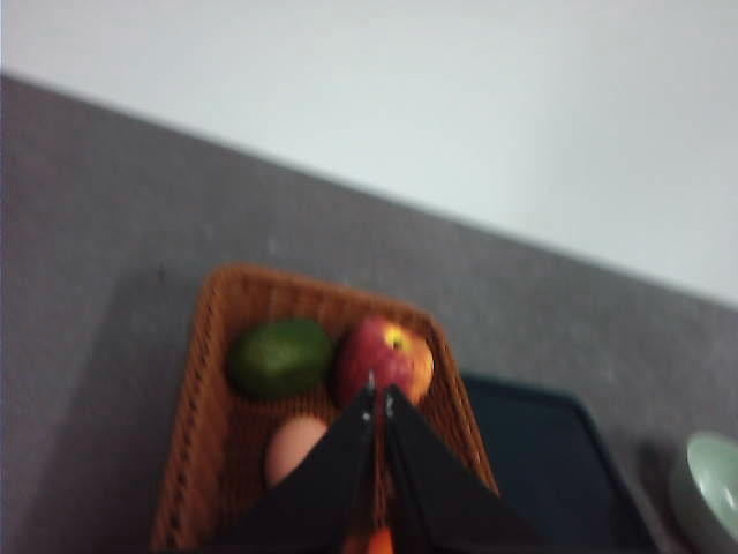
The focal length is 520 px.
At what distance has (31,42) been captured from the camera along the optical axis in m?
0.57

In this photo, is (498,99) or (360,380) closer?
(360,380)

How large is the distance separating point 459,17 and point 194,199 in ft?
1.21

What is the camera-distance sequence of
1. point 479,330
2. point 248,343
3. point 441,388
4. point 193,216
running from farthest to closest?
point 479,330 > point 193,216 > point 441,388 > point 248,343

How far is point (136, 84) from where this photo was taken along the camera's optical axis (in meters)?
0.61

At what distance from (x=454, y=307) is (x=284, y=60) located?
352 millimetres

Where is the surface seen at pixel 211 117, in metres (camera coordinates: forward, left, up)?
(0.651, 0.213, 0.197)

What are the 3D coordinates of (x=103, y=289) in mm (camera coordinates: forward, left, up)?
(409, 218, -10)

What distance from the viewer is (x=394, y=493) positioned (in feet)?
0.31

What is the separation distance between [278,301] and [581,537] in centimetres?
30.0

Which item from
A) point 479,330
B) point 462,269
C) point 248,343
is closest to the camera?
point 248,343

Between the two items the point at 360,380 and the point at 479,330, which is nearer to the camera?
the point at 360,380

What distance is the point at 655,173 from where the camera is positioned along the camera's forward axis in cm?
79.2

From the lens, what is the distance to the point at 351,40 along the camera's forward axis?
61.7 centimetres

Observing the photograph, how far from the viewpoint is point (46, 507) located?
28.1 cm

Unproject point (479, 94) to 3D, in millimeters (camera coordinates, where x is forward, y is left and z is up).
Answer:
(678, -123, 235)

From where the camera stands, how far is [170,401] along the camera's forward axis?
359 millimetres

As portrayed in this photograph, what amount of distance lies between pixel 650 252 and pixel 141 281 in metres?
0.80

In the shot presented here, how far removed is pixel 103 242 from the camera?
1.466 feet

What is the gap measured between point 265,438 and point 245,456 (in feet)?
0.06

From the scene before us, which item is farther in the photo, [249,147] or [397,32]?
[249,147]

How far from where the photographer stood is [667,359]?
723 millimetres

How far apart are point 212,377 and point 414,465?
259 millimetres
